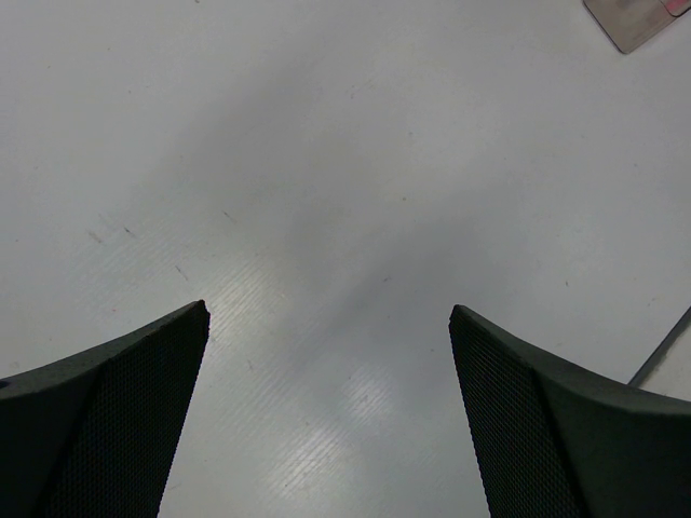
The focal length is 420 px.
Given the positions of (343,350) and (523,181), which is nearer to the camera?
(343,350)

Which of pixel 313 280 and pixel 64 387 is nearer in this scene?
pixel 64 387

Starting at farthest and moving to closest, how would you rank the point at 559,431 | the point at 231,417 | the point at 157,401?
the point at 231,417 > the point at 157,401 > the point at 559,431

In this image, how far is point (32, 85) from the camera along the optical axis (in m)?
0.37

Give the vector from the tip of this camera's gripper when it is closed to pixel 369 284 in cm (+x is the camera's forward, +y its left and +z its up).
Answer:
(23.7, -3.0, -0.3)

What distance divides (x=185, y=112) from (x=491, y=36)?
311mm

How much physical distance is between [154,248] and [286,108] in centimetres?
17.5

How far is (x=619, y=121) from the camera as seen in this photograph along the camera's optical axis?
43.0cm

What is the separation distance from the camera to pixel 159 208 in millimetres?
373

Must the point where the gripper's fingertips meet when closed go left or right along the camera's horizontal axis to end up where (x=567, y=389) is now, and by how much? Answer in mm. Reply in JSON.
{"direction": "right", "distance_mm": 47}

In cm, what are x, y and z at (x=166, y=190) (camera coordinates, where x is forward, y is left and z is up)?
(37.5, 15.8, 6.3)

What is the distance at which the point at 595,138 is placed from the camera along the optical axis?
0.42 m

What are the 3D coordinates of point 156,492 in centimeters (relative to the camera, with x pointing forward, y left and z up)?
(11.1, 5.0, -6.1)

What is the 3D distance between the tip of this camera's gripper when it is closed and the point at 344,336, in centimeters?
23.6

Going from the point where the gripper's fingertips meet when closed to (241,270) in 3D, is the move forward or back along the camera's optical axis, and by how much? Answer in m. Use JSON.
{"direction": "forward", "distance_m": 0.226}

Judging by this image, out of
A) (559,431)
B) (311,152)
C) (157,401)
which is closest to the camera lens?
(559,431)

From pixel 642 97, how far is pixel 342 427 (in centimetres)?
45.0

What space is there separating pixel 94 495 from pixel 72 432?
1.7 cm

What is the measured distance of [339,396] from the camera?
0.38 m

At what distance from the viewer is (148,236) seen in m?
0.37

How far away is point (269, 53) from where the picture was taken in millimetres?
396

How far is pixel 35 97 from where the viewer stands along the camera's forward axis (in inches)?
14.54

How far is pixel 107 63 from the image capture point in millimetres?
379

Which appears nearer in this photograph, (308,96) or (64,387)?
(64,387)

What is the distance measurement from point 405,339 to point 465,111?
0.750 feet

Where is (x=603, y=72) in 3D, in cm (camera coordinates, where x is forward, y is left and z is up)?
(43.2, -26.8, 19.6)

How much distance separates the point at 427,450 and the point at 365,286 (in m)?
0.16
